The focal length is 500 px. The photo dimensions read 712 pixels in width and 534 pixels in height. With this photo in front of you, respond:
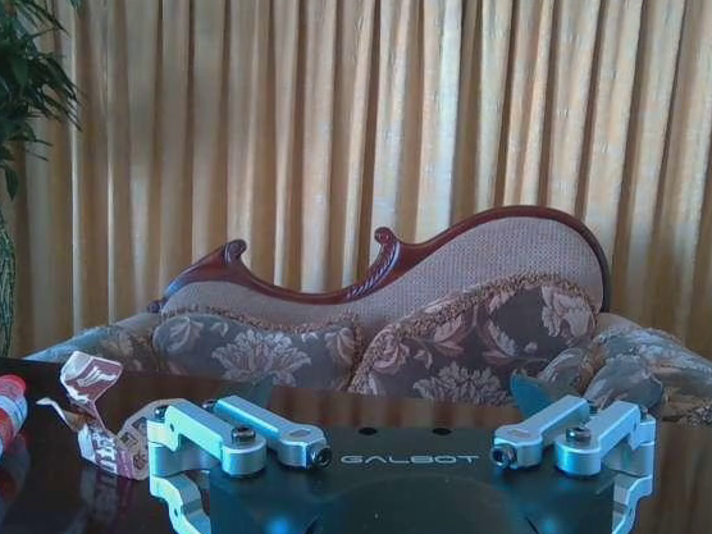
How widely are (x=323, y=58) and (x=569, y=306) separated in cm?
156.7

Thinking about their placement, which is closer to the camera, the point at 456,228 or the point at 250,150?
the point at 456,228

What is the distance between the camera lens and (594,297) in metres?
1.702

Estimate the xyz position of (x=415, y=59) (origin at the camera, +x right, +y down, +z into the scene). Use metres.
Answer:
(0.270, -0.937, 2.246)

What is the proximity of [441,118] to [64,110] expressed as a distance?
5.273 feet

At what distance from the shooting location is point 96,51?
243.4cm

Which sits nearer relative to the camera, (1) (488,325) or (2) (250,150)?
(1) (488,325)

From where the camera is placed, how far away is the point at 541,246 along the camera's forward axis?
5.590 feet

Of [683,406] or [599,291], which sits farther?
[599,291]

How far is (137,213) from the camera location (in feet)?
8.290

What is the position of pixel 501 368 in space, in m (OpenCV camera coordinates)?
(0.439, 0.305, 1.495)

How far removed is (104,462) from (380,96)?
2.095 metres

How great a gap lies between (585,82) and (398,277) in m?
1.274

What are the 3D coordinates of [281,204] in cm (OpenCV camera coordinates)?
(-35.8, -30.2, 241.8)

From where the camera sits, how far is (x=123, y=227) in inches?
99.51

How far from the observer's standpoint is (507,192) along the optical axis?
2316mm

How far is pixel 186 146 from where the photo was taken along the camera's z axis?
2450mm

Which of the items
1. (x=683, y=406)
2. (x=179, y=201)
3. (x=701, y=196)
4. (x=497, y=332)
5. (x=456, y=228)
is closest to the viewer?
(x=683, y=406)

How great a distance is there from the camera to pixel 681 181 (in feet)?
7.191

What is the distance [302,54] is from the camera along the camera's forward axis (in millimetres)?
2320

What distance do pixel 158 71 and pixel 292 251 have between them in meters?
1.079

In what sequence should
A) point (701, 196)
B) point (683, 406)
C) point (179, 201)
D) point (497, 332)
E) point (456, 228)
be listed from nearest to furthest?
1. point (683, 406)
2. point (497, 332)
3. point (456, 228)
4. point (701, 196)
5. point (179, 201)

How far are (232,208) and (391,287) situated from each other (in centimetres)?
103.4
